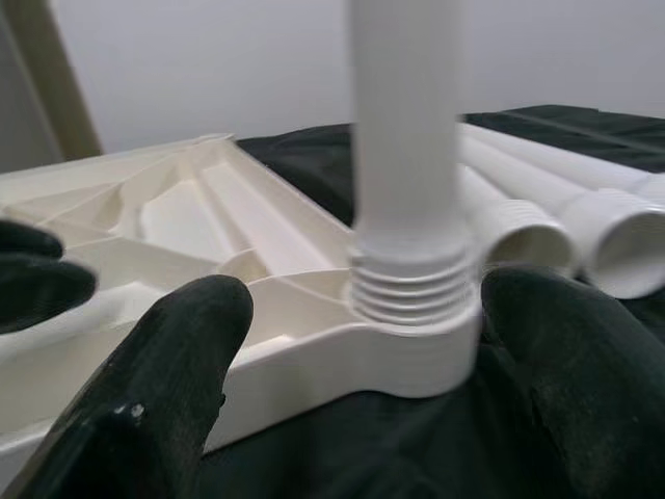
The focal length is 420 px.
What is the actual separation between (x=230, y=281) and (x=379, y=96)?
0.080 m

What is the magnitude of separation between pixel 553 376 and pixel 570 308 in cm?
1.2

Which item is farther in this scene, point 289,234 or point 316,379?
point 289,234

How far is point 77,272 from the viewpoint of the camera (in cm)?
16.9

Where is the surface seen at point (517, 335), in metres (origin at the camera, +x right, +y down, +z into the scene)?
(0.039, 0.019, 0.087)

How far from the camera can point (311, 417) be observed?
17.1 cm

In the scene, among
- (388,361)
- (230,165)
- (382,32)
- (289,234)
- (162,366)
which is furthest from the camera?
(230,165)

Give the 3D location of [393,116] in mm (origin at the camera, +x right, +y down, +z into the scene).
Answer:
(21, -41, 137)

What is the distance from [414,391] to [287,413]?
0.172 feet

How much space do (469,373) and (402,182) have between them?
0.089m

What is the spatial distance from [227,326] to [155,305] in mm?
14

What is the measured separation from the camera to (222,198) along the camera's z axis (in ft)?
1.222

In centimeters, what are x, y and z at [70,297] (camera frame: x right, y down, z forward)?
(-10.4, 2.2, 16.7)

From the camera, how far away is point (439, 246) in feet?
0.507

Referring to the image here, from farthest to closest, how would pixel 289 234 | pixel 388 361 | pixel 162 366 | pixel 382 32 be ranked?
1. pixel 289 234
2. pixel 388 361
3. pixel 382 32
4. pixel 162 366

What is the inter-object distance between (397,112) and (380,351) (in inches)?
3.63

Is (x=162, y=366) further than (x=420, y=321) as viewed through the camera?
No

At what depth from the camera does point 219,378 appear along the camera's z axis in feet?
0.252

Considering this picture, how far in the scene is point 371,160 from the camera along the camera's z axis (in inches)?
5.85

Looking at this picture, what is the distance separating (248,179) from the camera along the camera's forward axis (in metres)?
0.420

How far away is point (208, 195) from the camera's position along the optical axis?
399 millimetres

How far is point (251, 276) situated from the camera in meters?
0.236

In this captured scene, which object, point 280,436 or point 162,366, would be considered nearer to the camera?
point 162,366
